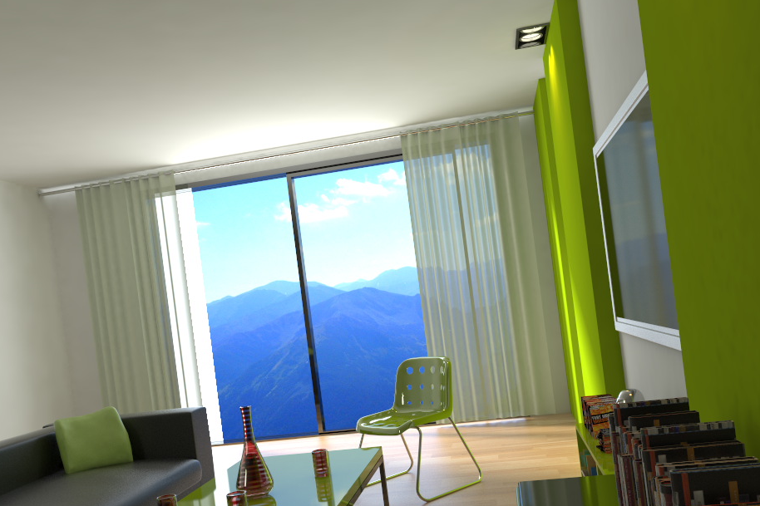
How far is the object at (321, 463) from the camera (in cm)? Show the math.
Endpoints: (319, 449), (323, 477)
Actual size ≈ 13.8 cm
Size in the image = sqrt((323 - 319)^2 + (477 - 449)^2) = 28 px
Focal length ≈ 740 px
Distance = focal length * actual size / size in the image = 740 * 13.8 / 28 = 364.7 cm
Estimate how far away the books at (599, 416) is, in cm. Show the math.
Endpoints: (596, 394), (596, 438)
Actual size ≈ 21.0 cm
Size in the image = 438 - 394 = 44 px
Distance = focal length * actual size / size in the image = 740 * 21.0 / 44 = 353.2 cm
